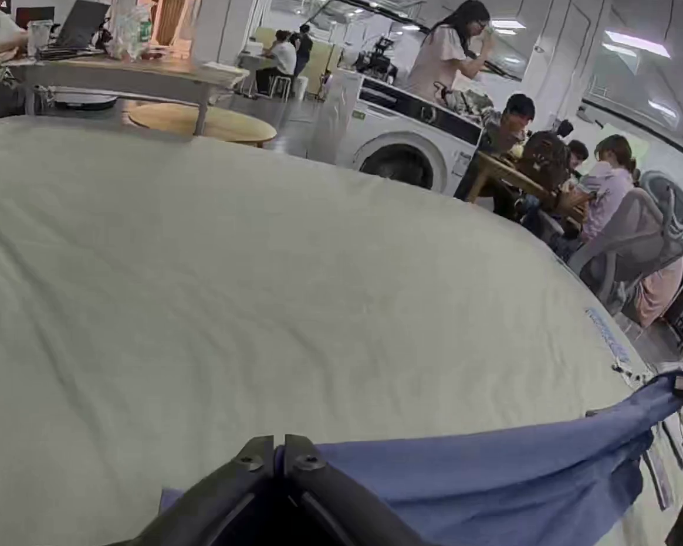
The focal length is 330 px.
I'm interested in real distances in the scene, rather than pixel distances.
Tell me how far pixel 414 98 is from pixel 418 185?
15.40 inches

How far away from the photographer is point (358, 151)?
1.29 m

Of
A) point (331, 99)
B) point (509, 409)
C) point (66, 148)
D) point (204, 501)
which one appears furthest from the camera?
point (331, 99)

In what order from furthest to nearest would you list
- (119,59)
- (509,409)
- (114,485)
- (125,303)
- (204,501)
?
(119,59)
(509,409)
(125,303)
(114,485)
(204,501)

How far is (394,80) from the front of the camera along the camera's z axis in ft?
7.44

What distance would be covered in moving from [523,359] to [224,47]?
19.545ft

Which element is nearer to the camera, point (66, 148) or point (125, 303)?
point (125, 303)

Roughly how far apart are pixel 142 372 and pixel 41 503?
13.7cm

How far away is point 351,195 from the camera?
0.78 meters

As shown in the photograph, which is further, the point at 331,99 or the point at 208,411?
the point at 331,99

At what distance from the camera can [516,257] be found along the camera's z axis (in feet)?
2.88

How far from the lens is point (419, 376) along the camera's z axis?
0.37 meters

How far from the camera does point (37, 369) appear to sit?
0.18m

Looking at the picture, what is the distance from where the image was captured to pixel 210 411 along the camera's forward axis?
0.24 m

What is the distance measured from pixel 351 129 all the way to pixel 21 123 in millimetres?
1118

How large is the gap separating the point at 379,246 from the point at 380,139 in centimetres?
84.1

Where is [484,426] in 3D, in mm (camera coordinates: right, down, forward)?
(172, 171, 341)

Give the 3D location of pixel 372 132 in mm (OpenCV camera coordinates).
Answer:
(136, -549, 1249)

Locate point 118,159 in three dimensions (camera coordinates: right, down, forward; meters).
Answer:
(-0.425, -0.235, 0.532)

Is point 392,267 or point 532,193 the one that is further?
point 532,193

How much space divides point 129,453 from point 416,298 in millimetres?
419

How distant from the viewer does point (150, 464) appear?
183mm

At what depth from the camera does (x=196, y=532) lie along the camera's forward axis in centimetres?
5.4
